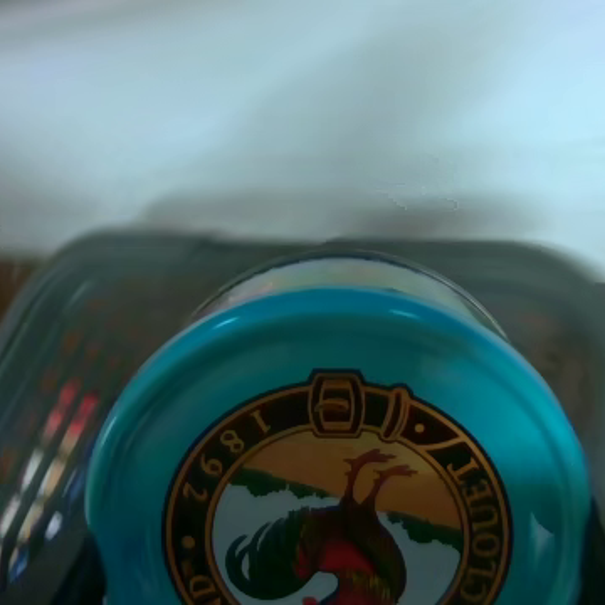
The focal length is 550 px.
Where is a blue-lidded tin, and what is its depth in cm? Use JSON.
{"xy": [340, 462], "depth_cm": 7.4}
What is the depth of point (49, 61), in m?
0.489
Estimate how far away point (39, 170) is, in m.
0.681
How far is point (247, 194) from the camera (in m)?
0.600
